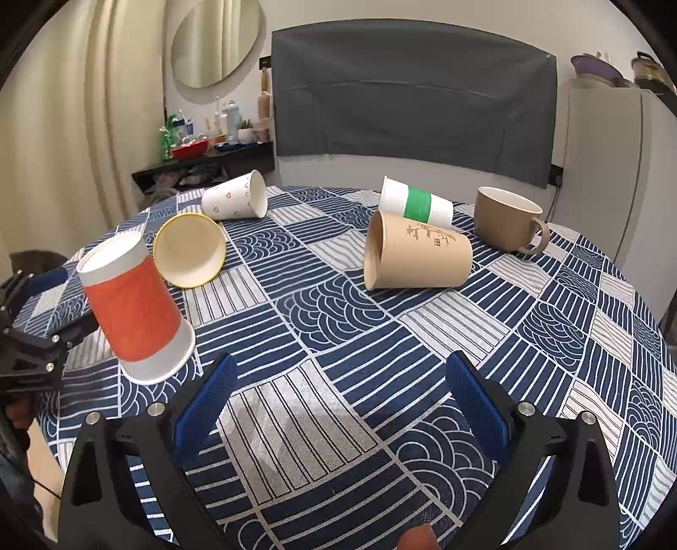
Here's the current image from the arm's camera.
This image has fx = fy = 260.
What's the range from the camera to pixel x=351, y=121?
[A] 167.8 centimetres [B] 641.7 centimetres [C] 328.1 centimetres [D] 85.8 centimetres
D

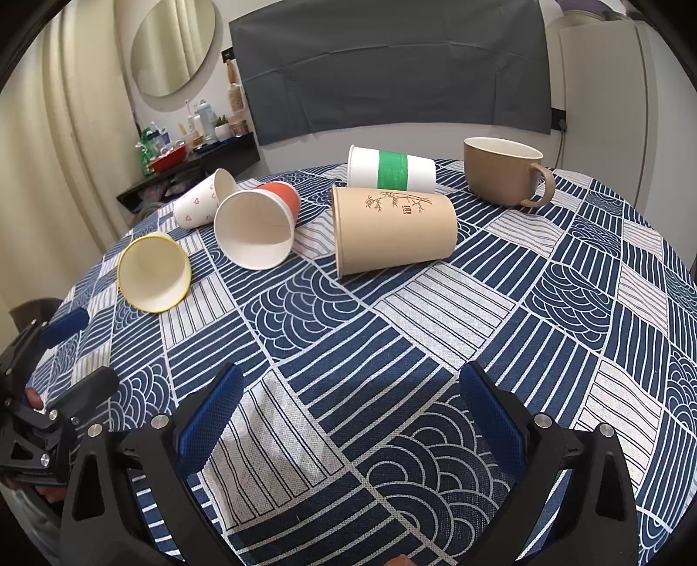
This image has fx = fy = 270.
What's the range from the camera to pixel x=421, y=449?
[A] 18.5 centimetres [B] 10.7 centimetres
B

